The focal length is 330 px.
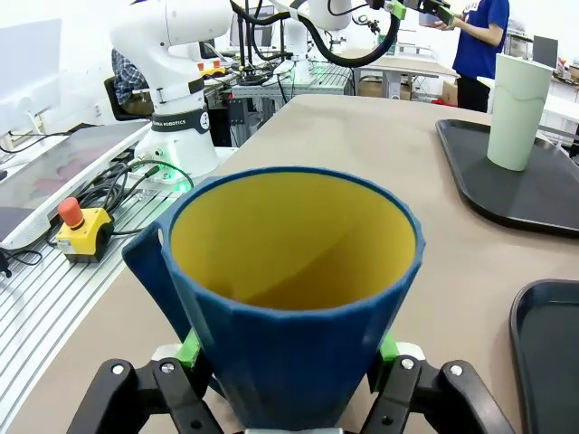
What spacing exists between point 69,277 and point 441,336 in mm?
530

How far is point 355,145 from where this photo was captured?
0.466 m

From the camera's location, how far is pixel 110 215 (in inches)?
22.33

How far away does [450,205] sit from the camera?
1.063ft

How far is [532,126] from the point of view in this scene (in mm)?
347

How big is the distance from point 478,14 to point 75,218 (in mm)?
1789

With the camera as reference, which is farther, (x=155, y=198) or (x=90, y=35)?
(x=90, y=35)

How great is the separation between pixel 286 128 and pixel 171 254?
488mm

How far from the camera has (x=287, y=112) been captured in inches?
24.51

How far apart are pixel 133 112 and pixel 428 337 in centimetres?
240.3

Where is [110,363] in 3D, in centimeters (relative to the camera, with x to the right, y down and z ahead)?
(-5.9, 4.5, 8.9)

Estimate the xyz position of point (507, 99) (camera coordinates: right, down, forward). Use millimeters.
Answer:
(293, -169, 350)

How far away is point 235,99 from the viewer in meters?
1.712

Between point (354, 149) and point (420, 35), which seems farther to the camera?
point (420, 35)

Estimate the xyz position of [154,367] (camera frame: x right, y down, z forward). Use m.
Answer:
(-0.044, 0.046, 0.092)

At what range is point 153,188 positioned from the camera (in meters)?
0.648

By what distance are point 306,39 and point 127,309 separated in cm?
162.7

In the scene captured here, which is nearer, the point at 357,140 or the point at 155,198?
the point at 357,140

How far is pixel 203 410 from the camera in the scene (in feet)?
0.248

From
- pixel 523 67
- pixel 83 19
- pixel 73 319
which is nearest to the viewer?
pixel 523 67

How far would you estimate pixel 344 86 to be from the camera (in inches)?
61.72

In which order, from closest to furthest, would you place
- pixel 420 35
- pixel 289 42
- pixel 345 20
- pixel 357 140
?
pixel 357 140
pixel 345 20
pixel 289 42
pixel 420 35

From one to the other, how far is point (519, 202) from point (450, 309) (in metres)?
0.211
